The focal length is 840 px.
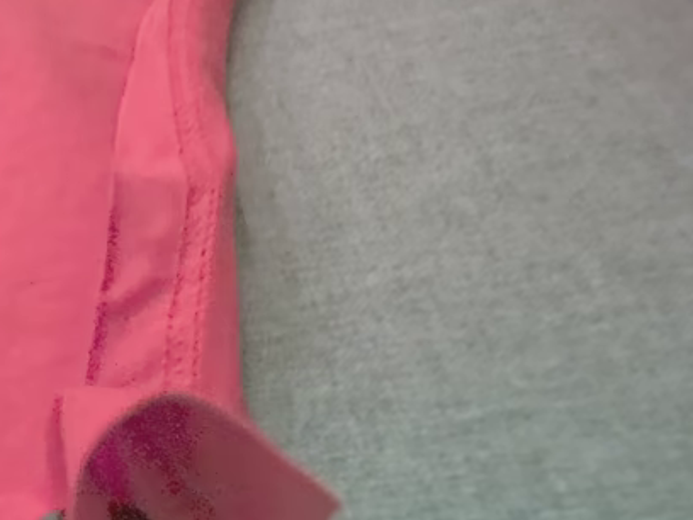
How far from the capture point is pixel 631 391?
0.14m

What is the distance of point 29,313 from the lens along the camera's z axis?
13.4cm

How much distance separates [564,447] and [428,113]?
0.08 meters

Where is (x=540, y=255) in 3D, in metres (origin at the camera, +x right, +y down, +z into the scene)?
(0.030, 0.000, 0.156)

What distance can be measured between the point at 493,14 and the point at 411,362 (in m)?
0.10

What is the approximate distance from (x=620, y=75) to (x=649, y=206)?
0.130ft

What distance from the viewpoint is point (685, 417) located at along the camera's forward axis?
13.2 centimetres

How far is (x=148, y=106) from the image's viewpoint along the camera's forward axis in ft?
0.55

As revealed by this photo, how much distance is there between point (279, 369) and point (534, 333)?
38mm

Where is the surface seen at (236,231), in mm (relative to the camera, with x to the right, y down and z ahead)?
(-20, -5, 161)

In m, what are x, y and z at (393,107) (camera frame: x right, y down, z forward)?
(0.008, -0.029, 0.188)

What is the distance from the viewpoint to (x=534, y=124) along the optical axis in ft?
0.60

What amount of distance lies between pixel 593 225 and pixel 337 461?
0.206 ft

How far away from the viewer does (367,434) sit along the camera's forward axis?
0.13 metres

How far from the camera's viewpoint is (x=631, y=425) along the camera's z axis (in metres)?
0.13

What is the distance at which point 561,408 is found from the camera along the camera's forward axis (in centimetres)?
13.2

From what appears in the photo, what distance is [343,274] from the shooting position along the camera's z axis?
153 millimetres
